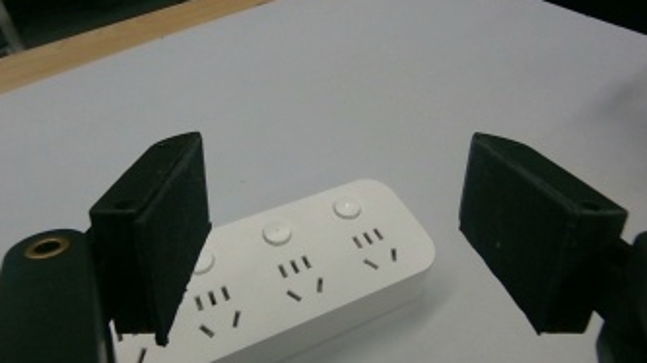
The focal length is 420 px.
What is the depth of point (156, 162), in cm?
9.2
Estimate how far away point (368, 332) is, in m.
0.219
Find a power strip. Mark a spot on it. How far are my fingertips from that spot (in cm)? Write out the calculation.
Where the fingertips would meet: pixel (342, 188), depth ≈ 11.2 cm
Power strip: pixel (317, 263), depth ≈ 21.1 cm
Forward = object depth - fingertip depth = 21.1 - 11.2 = 9.9 cm
Right of the fingertips ≈ -0.4 cm
Down from the fingertips ≈ 3.9 cm
Total distance = √(forward² + right² + down²) = √(9.9² + (-0.4)² + 3.9²) = 10.6 cm
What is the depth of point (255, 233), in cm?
22.2
